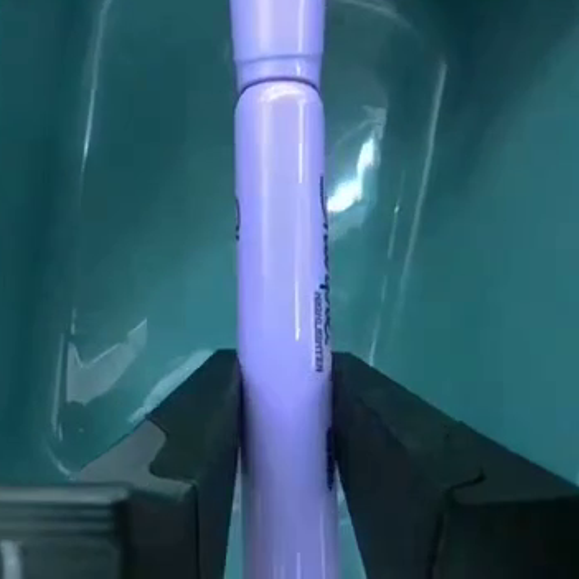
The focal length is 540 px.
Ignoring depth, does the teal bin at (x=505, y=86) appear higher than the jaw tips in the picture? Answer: Yes.
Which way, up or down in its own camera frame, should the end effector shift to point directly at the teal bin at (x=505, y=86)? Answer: Nudge it up.
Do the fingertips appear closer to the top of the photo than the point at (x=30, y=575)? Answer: Yes.
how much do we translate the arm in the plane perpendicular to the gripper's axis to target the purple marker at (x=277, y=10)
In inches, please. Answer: Move the gripper 0.2 inches to the left and 2.7 inches up.
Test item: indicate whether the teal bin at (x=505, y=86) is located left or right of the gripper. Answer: It's right for the teal bin at (x=505, y=86).
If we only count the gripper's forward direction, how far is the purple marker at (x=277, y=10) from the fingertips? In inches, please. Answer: About 0.2 inches, forward only.
